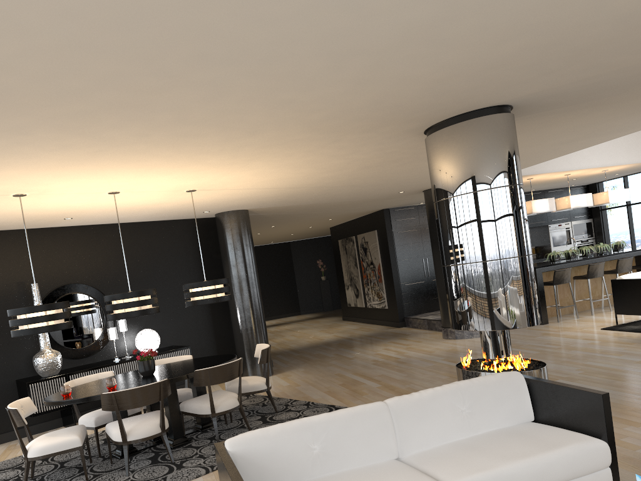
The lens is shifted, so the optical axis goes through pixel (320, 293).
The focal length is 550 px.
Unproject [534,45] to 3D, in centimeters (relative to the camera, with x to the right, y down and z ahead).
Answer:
(125, -144, 322)

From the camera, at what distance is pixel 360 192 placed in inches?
351

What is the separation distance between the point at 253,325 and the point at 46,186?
172 inches

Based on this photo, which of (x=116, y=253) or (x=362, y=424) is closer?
(x=362, y=424)

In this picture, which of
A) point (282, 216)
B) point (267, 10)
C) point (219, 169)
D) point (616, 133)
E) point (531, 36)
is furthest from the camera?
point (282, 216)

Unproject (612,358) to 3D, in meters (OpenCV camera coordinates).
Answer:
(3.60, 0.80, 6.82)

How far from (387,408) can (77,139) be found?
271cm

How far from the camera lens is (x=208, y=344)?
9.10 meters

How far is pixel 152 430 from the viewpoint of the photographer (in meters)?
5.18

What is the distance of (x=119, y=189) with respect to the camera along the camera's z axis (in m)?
5.69

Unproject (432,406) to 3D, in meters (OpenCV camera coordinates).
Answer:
(0.67, 0.68, 3.30)

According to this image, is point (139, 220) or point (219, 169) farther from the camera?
point (139, 220)

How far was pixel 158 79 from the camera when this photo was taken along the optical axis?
2.89m

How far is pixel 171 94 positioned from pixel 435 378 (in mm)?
5139

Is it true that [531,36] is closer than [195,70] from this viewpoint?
No

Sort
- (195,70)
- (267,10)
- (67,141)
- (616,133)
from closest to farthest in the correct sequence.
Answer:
1. (267,10)
2. (195,70)
3. (67,141)
4. (616,133)

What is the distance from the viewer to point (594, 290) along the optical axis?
11.2m

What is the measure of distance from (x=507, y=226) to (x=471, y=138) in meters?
0.79

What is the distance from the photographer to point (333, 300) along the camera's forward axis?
20462mm

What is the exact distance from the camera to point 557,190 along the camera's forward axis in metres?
14.0

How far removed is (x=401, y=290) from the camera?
498 inches

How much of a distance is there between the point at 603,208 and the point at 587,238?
845 mm

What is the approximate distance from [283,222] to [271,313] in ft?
27.0
